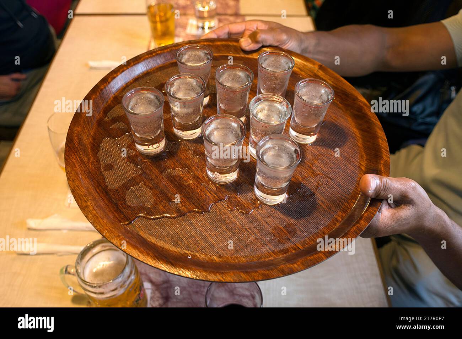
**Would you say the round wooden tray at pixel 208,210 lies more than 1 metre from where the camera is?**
no

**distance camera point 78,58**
~0.953 metres

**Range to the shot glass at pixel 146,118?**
~0.573 metres

